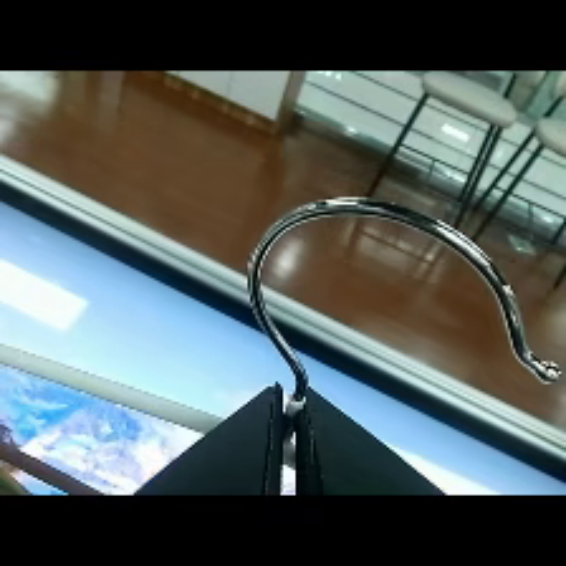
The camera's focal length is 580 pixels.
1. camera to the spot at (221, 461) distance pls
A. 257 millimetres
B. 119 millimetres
B.
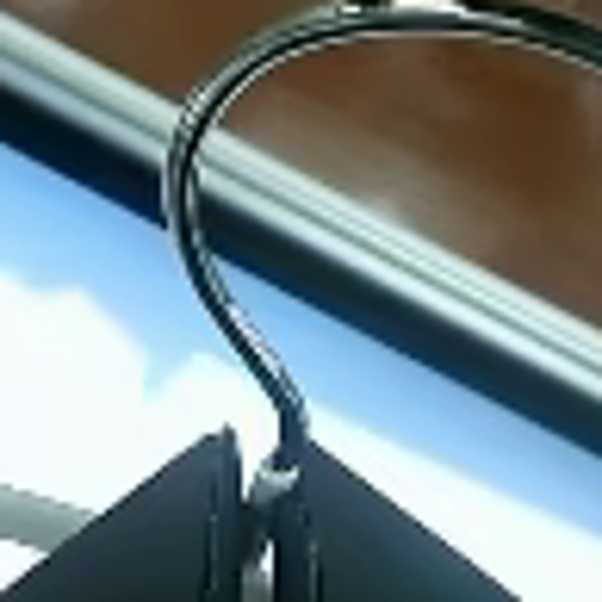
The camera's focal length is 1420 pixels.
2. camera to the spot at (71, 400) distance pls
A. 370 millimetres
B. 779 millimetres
B.
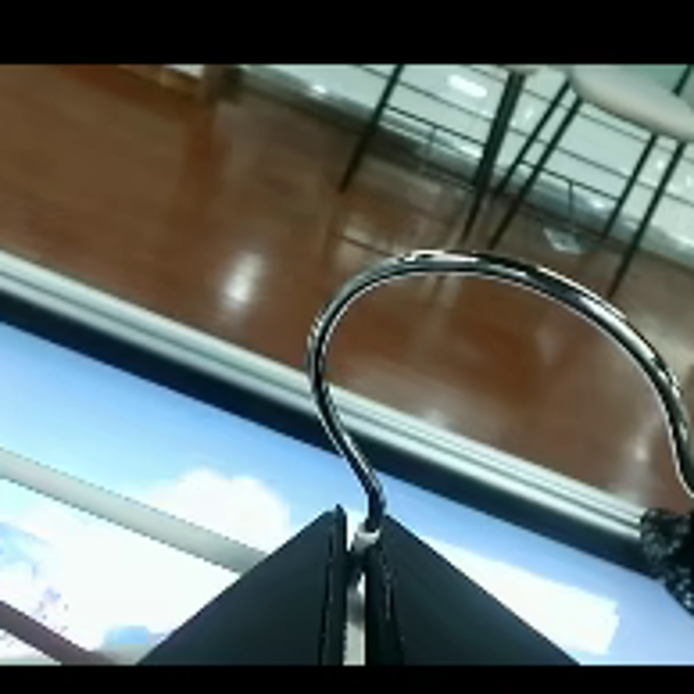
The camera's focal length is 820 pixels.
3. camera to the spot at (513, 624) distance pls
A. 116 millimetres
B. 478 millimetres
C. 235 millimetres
A.
